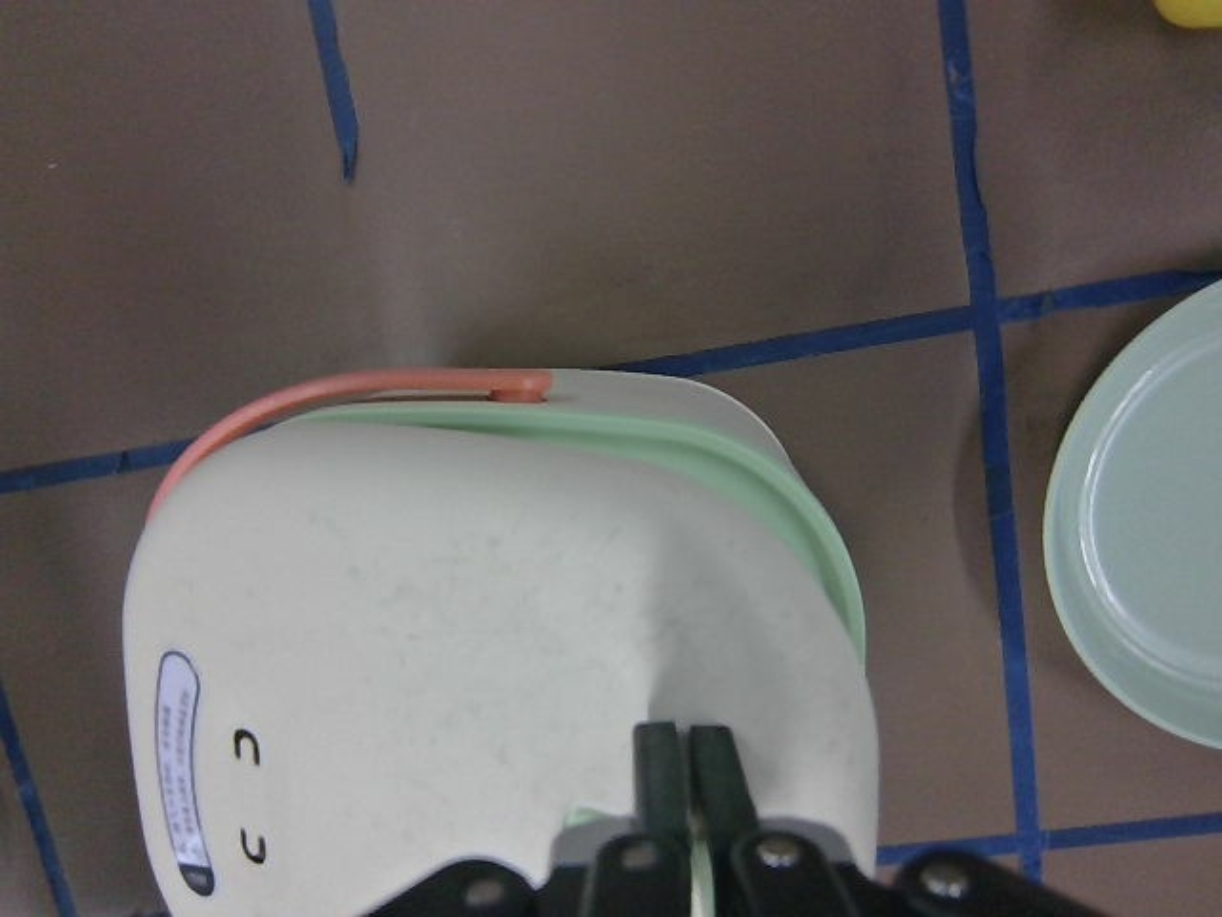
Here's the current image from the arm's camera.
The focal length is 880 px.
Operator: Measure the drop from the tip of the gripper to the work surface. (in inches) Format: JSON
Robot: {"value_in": 9.0}
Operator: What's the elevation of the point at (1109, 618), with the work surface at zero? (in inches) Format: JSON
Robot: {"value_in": 0.6}
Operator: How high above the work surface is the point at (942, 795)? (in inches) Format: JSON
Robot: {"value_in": 0.0}
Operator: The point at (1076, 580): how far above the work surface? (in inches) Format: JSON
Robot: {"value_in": 0.7}
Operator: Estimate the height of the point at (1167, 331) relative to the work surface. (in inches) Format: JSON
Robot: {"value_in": 0.8}
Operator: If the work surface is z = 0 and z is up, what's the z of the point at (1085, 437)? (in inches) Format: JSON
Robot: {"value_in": 0.8}
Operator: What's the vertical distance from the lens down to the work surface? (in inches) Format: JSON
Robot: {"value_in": 14.7}
